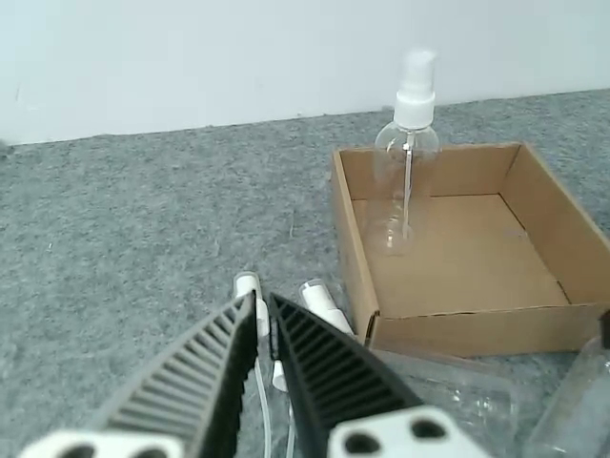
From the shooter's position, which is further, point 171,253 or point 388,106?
point 388,106

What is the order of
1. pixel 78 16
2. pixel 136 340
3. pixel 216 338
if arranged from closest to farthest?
pixel 216 338 → pixel 136 340 → pixel 78 16

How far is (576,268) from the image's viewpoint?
0.341 m

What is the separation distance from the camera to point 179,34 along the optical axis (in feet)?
1.592

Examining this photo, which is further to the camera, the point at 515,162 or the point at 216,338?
the point at 515,162

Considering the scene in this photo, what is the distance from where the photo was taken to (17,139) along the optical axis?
0.543 m

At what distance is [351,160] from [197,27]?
239mm

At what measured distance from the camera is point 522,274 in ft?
1.230

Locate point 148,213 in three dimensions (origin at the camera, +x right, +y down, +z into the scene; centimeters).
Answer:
(-15.3, -2.0, 42.3)

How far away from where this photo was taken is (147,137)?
0.515m

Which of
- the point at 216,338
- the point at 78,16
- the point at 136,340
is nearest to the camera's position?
the point at 216,338

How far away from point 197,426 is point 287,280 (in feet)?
0.976

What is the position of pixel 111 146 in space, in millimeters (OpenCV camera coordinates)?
(-224, -101, 502)

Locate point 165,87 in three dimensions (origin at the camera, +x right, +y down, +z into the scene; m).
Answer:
(-0.169, -0.177, 0.524)

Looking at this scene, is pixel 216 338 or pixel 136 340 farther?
pixel 136 340

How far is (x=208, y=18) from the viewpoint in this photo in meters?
0.479

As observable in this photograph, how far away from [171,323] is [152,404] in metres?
0.270

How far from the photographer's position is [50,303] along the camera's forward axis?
1.153 feet

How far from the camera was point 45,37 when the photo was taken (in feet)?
1.531

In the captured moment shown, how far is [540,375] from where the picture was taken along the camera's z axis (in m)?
0.295

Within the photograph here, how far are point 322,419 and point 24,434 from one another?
0.941ft

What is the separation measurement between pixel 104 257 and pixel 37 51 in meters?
0.267

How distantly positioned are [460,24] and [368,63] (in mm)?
117
